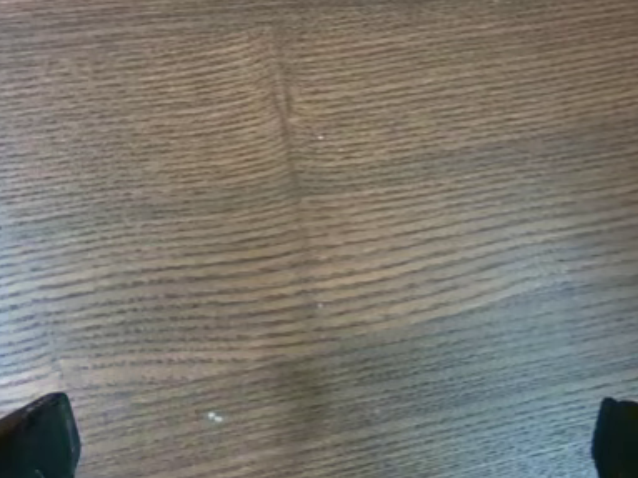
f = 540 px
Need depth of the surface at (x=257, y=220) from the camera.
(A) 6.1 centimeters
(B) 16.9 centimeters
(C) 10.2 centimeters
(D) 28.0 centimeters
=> B
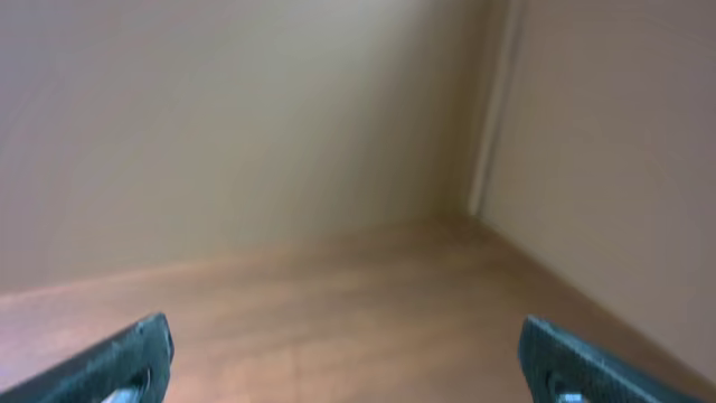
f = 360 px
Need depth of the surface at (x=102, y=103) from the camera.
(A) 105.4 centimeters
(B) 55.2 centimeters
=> B
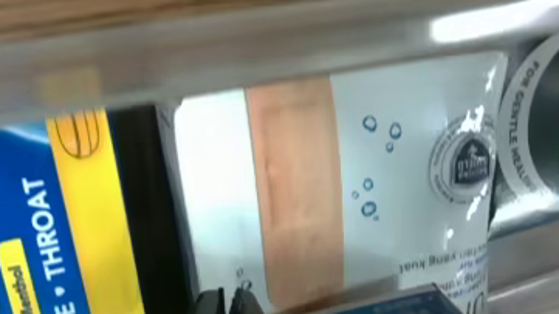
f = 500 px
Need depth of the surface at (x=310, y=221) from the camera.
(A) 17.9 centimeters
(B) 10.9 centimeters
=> B
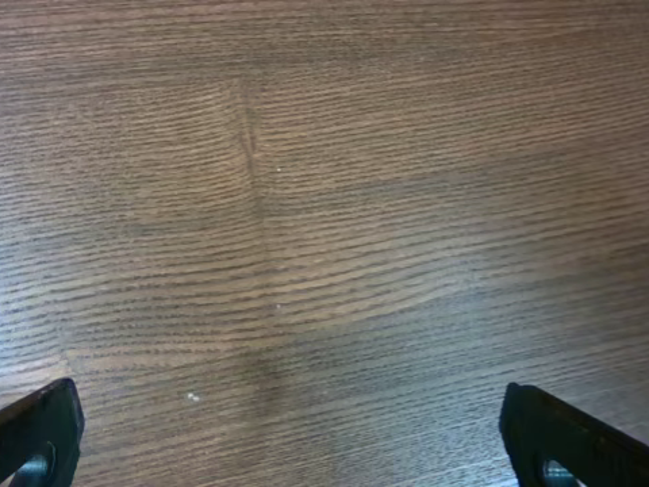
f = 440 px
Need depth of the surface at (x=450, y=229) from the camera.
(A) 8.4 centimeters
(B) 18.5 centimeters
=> B
